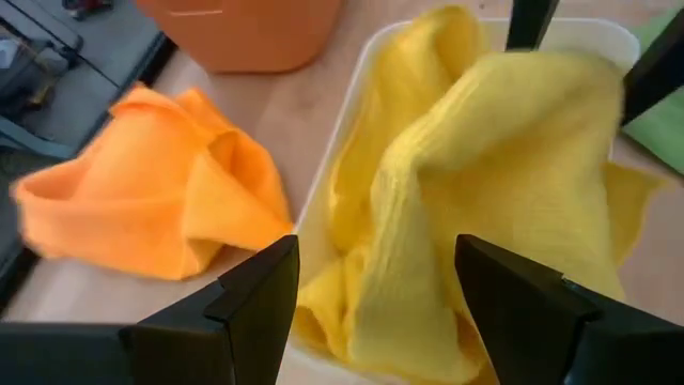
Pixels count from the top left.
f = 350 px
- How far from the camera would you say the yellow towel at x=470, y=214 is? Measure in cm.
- The depth is 11.2 cm.
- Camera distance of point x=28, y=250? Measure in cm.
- Its depth is about 29.8 cm.
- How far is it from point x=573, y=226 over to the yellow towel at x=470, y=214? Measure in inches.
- Approximately 1.2 in.
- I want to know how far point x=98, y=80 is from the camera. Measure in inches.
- Roughly 81.2 in from the viewpoint.
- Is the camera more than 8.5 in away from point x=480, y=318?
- No.
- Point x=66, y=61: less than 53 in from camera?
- No.
